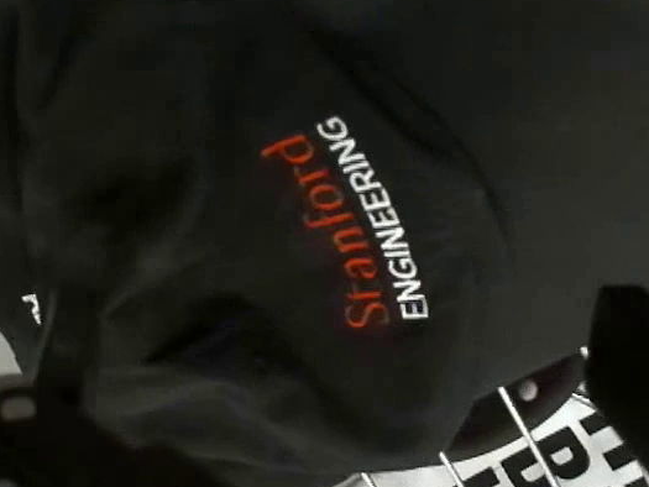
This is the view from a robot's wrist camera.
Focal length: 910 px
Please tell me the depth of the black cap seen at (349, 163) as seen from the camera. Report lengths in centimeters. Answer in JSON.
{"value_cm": 23.1}
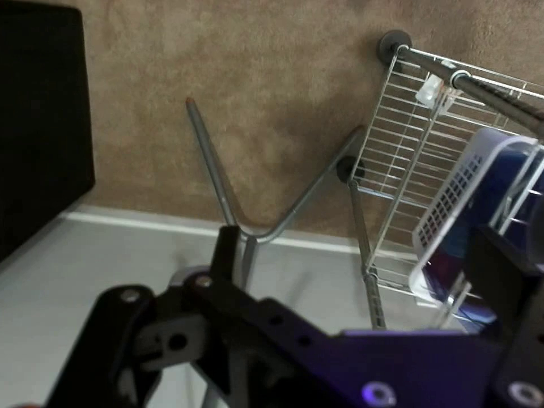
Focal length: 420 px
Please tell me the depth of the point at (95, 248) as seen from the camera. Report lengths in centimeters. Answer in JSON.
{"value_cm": 135.9}
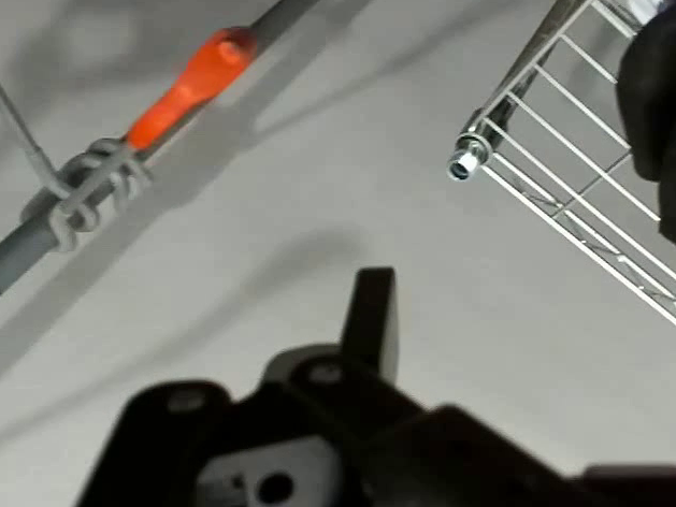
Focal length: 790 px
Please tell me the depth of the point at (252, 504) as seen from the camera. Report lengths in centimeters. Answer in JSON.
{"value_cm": 11.9}
